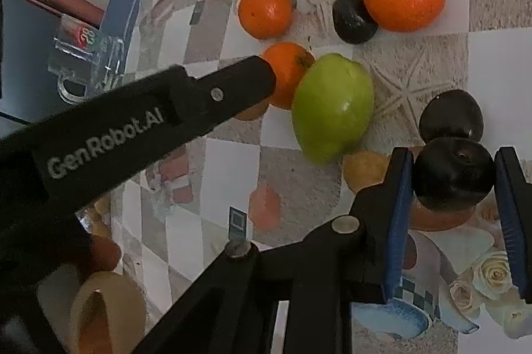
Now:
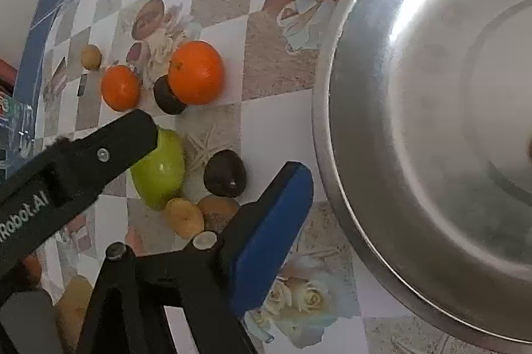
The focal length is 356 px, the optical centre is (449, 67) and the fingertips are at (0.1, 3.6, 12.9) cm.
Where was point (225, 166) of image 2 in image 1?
[457, 108]
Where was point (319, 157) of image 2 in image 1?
out of view
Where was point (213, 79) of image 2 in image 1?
out of view
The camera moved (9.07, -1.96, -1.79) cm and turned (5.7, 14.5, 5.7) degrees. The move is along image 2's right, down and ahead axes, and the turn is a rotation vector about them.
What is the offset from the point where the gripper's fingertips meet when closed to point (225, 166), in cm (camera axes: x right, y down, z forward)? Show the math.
Same point in image 1: (457, 108)
Lens distortion: too large to triangulate
Depth by eye: about 15.6 cm
Right of the camera: about -11.9 cm
Down from the camera: about 5.3 cm
Offset = (right, down, depth) - fingertips = (-11.9, 5.3, 15.6) - (0.1, 3.6, 12.9) = (-12.0, 1.7, 2.7) cm
Is that point where the fingertips would close? no
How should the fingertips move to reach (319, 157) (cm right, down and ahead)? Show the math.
Same point in image 1: out of view, so can't triangulate
Depth by eye: about 13.8 cm
Right of the camera: about -5.4 cm
Down from the camera: about 3.8 cm
Offset = (right, down, depth) - fingertips = (-5.4, 3.8, 13.8) - (0.1, 3.6, 12.9) = (-5.5, 0.2, 0.9) cm
Is that point where the fingertips would close? no
